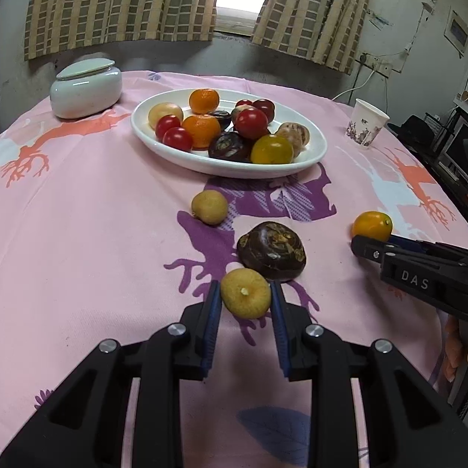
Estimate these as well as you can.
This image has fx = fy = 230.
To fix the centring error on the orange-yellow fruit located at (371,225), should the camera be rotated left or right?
right
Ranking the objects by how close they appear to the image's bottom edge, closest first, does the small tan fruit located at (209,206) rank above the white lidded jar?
yes
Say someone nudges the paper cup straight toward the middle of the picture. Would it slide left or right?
left
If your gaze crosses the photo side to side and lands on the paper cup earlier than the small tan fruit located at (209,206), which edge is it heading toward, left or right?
left
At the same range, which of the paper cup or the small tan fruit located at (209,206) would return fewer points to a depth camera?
the small tan fruit
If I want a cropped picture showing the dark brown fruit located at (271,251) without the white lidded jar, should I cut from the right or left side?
left
